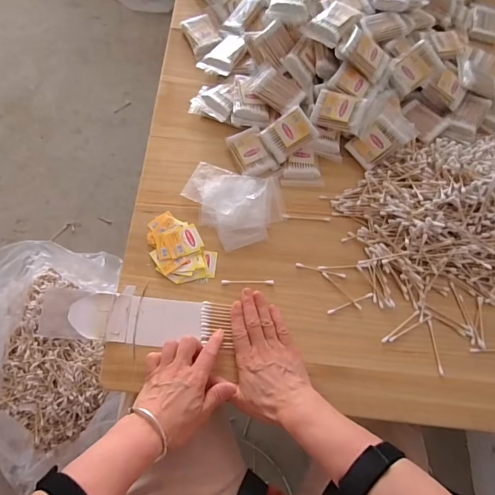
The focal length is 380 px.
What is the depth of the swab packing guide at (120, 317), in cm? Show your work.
Opposite edges: (42, 308), (200, 324)
Real size ~ 20.2 cm
Apparent size = sqrt((200 - 42)**2 + (324 - 308)**2) = 159 px
Depth = focal length * real size / apparent size = 380 * 20.2 / 159 = 48.3 cm
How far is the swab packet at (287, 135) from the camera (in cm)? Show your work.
Opposite edges: (268, 151), (308, 119)
Real size ~ 7.7 cm
Apparent size = sqrt((308 - 268)**2 + (151 - 119)**2) = 51 px
Depth = focal length * real size / apparent size = 380 * 7.7 / 51 = 57.4 cm
